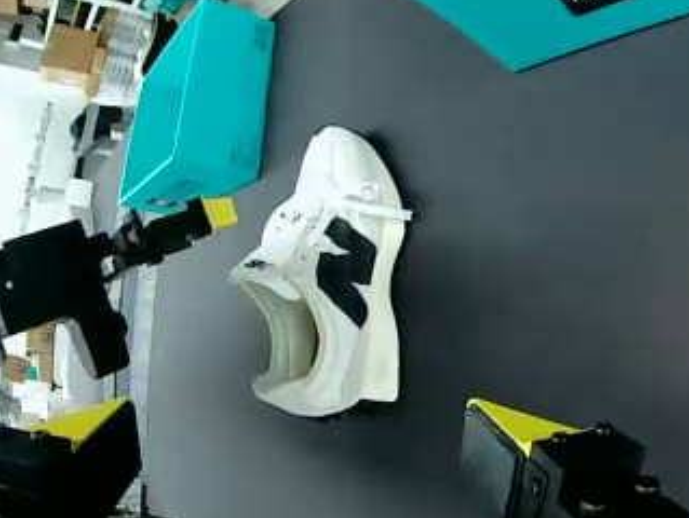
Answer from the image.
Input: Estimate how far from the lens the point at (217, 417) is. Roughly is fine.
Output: 27 in
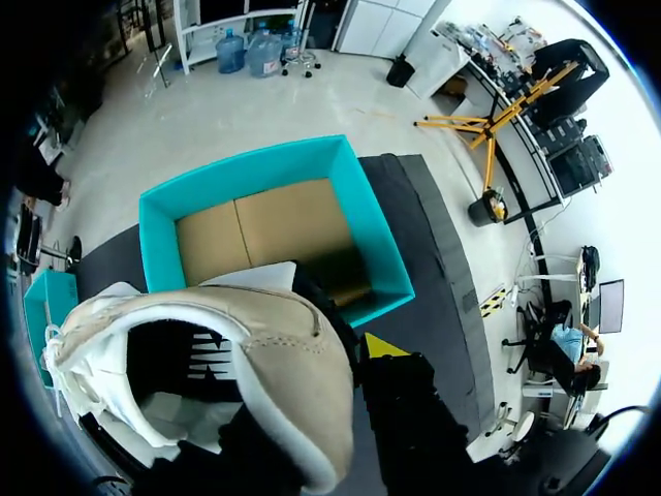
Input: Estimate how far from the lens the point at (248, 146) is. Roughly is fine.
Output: 48 in
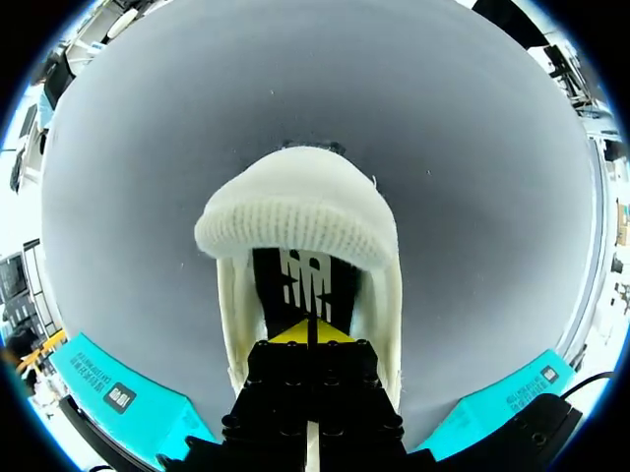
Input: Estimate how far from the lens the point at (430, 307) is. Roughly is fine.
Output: 6 in
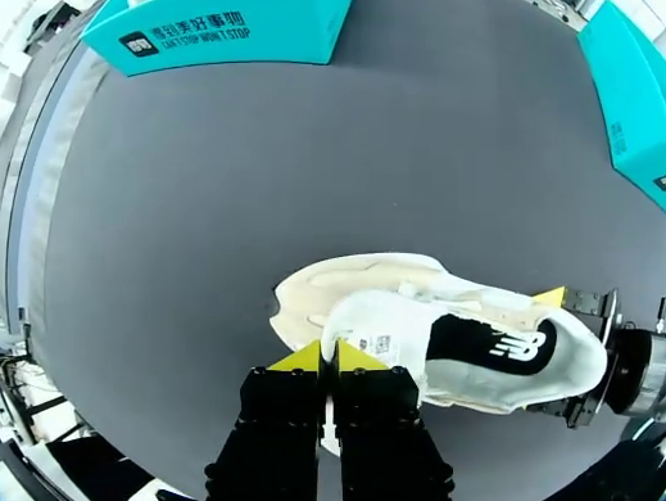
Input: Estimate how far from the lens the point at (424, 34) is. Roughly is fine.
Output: 10 in
